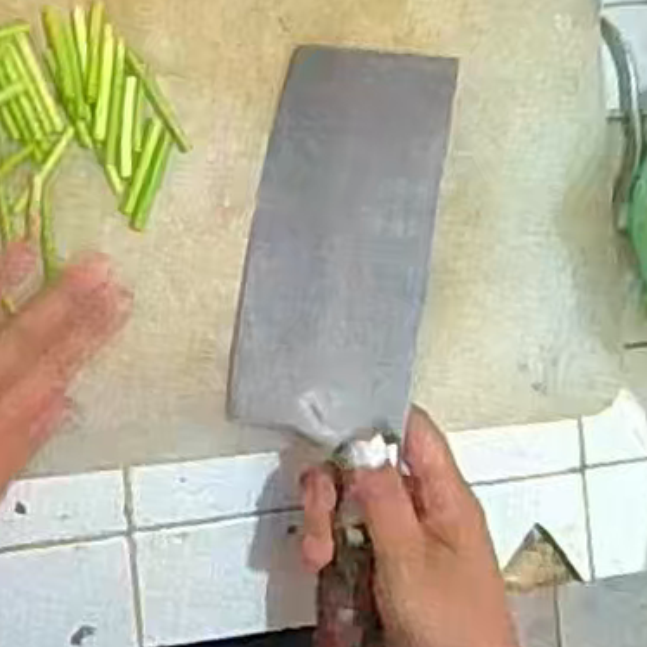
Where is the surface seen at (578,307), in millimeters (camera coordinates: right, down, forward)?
(128, -9, 593)

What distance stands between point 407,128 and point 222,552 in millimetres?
227

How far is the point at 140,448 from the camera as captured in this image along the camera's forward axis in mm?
551

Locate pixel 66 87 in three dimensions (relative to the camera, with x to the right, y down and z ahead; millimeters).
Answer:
(-119, -110, 507)

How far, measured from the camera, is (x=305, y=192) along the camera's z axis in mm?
538

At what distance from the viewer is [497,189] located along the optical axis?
1.892ft

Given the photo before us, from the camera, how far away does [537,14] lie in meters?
0.572

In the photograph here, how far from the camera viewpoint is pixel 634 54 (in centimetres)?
60.6

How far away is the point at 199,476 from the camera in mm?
560

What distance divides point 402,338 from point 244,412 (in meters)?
0.082

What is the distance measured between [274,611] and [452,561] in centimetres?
12.0

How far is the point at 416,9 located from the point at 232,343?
0.187m

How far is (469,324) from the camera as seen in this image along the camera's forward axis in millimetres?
576

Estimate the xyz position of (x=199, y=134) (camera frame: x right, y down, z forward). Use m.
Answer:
(-0.059, -0.091, 0.532)

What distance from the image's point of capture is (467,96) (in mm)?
569

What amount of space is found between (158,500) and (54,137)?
0.609ft

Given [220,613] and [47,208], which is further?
[220,613]

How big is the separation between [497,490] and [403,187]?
0.185 metres

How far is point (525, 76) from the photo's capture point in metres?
0.575
